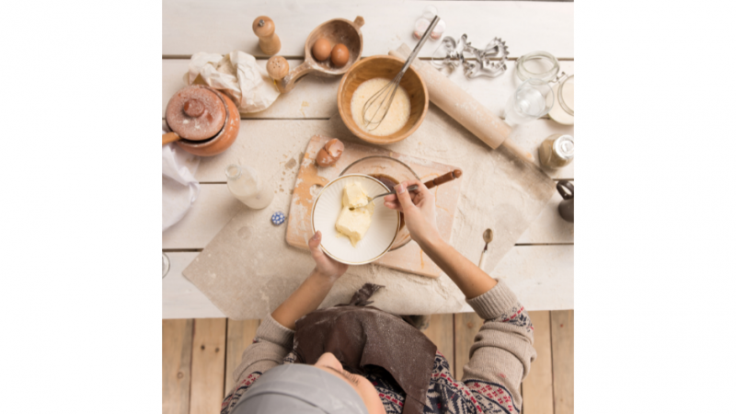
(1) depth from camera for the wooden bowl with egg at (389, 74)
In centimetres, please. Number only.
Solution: 101.1
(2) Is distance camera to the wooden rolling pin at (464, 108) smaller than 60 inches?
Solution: Yes.
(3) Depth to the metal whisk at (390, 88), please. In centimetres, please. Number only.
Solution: 100.5
